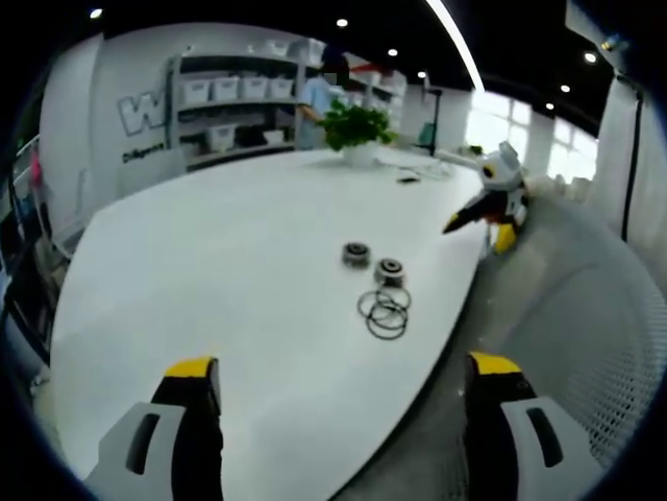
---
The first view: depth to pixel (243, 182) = 681 mm
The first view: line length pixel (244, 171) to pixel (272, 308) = 779 mm
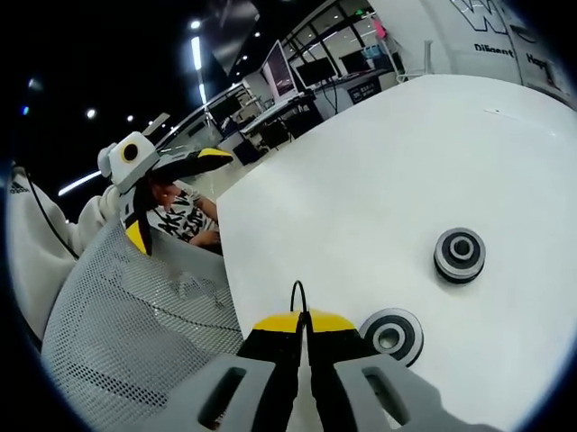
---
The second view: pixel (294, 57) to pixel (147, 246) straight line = 5428 mm
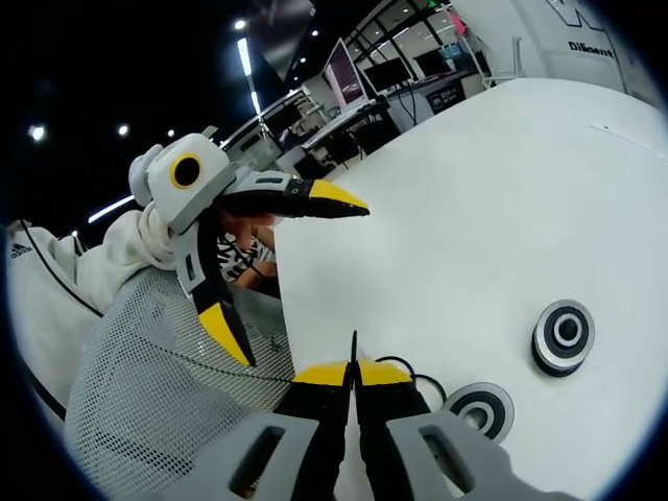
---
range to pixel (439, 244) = 190 mm
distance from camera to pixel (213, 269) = 150 mm
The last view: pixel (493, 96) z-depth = 421 mm
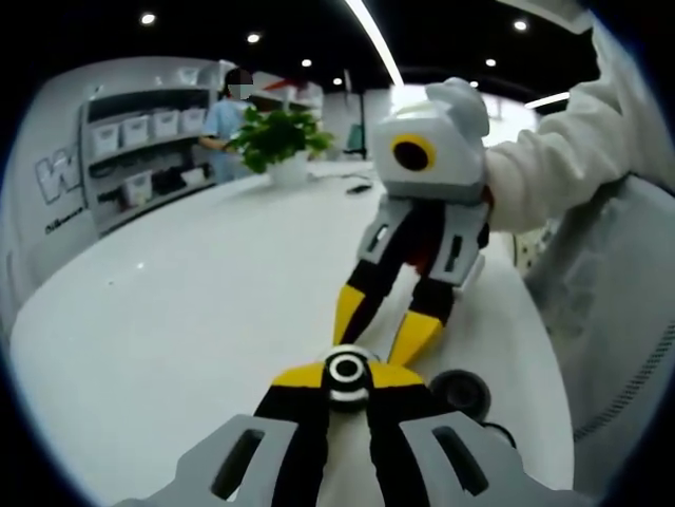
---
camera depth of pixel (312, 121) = 654 mm
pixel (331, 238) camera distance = 335 mm
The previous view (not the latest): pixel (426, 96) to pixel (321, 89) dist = 3697 mm
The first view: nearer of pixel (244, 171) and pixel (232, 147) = pixel (244, 171)
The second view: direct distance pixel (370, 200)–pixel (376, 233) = 50 mm
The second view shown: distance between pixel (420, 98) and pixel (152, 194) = 658 mm
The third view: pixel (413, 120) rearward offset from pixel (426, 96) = 263 mm
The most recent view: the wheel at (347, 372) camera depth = 122 mm
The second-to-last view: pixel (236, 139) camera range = 4433 mm
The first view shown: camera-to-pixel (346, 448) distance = 122 mm
